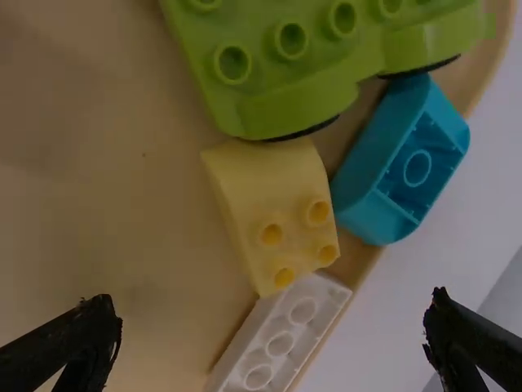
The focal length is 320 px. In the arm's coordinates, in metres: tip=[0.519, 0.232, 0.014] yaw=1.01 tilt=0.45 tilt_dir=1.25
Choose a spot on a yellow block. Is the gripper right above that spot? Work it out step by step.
Yellow block: pixel (245, 192)
Where the gripper would land: (256, 296)
Gap right in the image ≈ -0.002 m
Gap up in the image ≈ 0.035 m
Image right, in the arm's axes = (cos(yaw), sin(yaw)) = (cos(1.01), sin(1.01)) = (0.532, 0.847)
Image up, in the arm's axes = (-sin(yaw), cos(yaw)) = (-0.847, 0.532)
Move = gap right × image right + gap up × image up = -0.002 × (0.532, 0.847) + 0.035 × (-0.847, 0.532) = (-0.031, 0.017) m
Goal = tip + move = (0.519, 0.232) + (-0.031, 0.017) = (0.488, 0.249) m
Length of the move = √((-0.031)² + 0.017²) = 0.035 m
Lined up (within 0.02 m)? 0.035 ≥ 0.02, so no
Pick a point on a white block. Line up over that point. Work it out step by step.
White block: pixel (277, 327)
Where the gripper would land: (256, 296)
Gap right in the image ≈ 0.012 m
Gap up in the image ≈ -0.023 m
Image right, in the arm's axes = (cos(yaw), sin(yaw)) = (cos(1.01), sin(1.01)) = (0.532, 0.847)
Image up, in the arm's axes = (-sin(yaw), cos(yaw)) = (-0.847, 0.532)
Move = gap right × image right + gap up × image up = 0.012 × (0.532, 0.847) + (-0.023) × (-0.847, 0.532) = (0.026, -0.002) m
Goal = tip + move = (0.519, 0.232) + (0.026, -0.002) = (0.545, 0.230) m
Length of the move = √(0.026² + (-0.002)²) = 0.026 m
Lined up already (within 0.02 m)? 0.026 ≥ 0.02, so no
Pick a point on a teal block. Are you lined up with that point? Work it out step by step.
Teal block: pixel (375, 163)
Where the gripper would land: (256, 296)
Gap right in the image ≈ 0.044 m
Gap up in the image ≈ 0.039 m
Image right, in the arm's axes = (cos(yaw), sin(yaw)) = (cos(1.01), sin(1.01)) = (0.532, 0.847)
Image up, in the arm's axes = (-sin(yaw), cos(yaw)) = (-0.847, 0.532)
Move = gap right × image right + gap up × image up = 0.044 × (0.532, 0.847) + 0.039 × (-0.847, 0.532) = (-0.010, 0.058) m
Goal = tip + move = (0.519, 0.232) + (-0.010, 0.058) = (0.509, 0.290) m
Length of the move = √((-0.010)² + 0.058²) = 0.059 m
Lined up (within 0.02 m)? 0.059 ≥ 0.02, so no
